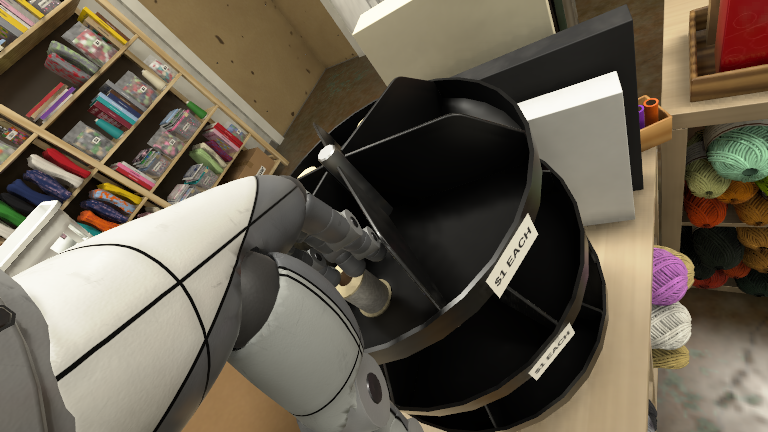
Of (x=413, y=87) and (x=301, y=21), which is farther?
(x=301, y=21)

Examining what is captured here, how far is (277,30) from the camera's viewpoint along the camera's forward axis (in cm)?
358.6

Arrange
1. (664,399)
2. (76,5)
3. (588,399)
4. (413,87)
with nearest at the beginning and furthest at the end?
1. (413,87)
2. (588,399)
3. (664,399)
4. (76,5)

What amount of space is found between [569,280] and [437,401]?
0.534 feet

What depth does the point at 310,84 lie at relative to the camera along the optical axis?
3924 millimetres

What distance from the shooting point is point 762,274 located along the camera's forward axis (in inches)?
35.71

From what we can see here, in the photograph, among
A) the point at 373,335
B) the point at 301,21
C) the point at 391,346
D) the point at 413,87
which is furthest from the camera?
the point at 301,21

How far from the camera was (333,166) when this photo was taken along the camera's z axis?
27.3 cm

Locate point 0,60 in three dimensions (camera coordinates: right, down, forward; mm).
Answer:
(-2111, -856, 1867)

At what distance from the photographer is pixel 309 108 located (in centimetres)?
372.3

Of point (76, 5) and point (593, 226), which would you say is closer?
point (593, 226)

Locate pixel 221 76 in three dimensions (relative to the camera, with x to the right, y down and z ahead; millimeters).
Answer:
(-1506, -1293, 3144)

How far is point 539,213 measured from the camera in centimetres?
36.0

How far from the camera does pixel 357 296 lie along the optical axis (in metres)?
0.245

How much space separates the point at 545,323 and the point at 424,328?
141mm

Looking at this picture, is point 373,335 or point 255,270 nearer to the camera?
point 255,270

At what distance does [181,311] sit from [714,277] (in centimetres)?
133.9

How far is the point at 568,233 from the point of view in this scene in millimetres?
330

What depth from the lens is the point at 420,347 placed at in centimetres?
21.8

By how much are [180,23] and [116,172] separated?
4.906 ft

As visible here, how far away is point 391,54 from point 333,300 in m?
0.528

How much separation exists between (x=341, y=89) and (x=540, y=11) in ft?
10.861

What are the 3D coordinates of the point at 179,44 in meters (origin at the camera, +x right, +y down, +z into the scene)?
(-1.723, -1.445, 2.858)
